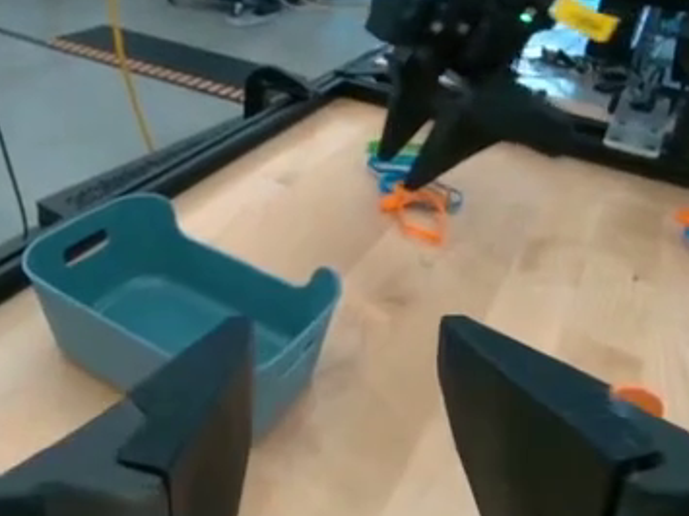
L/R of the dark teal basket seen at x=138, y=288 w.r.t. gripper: left
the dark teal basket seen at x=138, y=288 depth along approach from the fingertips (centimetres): 26
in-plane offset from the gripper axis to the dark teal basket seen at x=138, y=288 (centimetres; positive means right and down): -10, 10
